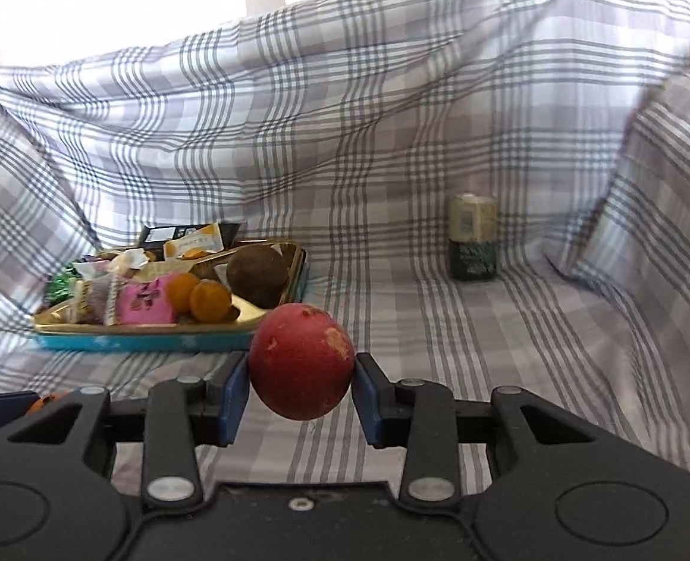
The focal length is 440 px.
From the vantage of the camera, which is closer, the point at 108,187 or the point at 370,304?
the point at 370,304

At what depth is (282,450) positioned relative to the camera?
29.4cm

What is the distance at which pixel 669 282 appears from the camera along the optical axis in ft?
1.10

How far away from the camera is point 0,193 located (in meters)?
0.45

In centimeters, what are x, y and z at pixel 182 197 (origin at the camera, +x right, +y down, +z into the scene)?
(-21.5, -11.0, 55.7)

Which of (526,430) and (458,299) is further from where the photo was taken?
(458,299)

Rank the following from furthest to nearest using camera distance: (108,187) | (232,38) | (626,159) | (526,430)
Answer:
(108,187) → (232,38) → (626,159) → (526,430)

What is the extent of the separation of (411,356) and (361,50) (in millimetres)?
348

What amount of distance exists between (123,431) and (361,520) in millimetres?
56

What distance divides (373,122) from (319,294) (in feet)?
0.67

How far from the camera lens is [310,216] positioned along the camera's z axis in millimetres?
563

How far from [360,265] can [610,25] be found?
0.43m

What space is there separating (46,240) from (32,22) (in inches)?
14.08

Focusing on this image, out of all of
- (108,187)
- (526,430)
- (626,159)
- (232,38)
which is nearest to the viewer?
(526,430)

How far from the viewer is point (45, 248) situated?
1.651ft

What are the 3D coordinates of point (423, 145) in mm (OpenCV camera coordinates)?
(93, -154, 492)

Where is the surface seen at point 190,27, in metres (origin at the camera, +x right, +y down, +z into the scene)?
(-0.199, -0.332, 0.490)

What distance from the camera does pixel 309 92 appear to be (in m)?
0.50

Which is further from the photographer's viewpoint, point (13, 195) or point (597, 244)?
point (13, 195)

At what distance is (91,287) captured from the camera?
40.8 cm

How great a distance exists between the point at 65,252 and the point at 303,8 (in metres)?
0.45

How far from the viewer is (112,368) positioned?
38.0cm

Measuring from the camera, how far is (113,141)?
48.9 centimetres
